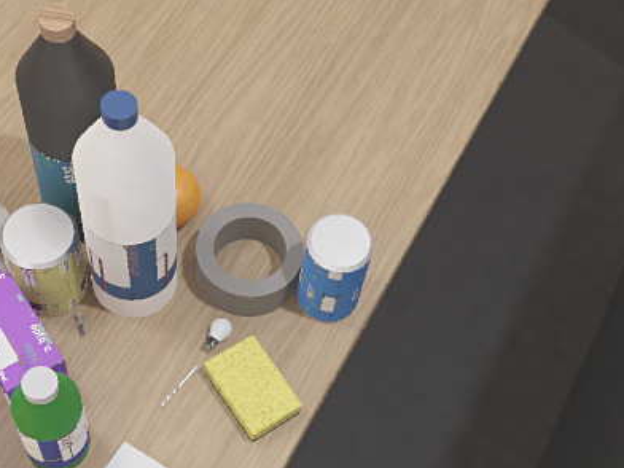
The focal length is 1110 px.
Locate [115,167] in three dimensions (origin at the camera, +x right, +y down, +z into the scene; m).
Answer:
(-0.165, -0.055, 0.942)

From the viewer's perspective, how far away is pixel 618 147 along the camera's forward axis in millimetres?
2355

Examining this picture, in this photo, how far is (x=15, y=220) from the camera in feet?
3.54

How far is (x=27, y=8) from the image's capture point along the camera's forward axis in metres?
1.35

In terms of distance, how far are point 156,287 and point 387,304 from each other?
41.05 inches

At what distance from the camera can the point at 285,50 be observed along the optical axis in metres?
1.35

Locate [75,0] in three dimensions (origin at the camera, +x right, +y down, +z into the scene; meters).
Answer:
(-0.284, -0.280, 1.359)

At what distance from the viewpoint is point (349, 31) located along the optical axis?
1379 mm

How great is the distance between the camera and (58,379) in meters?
0.98

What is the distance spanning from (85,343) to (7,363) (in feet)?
0.36

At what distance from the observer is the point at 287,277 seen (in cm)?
114.7

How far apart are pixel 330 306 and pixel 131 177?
0.28 meters

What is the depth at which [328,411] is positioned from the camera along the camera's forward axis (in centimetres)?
199.7

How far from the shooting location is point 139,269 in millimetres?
1072

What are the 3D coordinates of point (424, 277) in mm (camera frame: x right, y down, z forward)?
(218, 85, 2152)
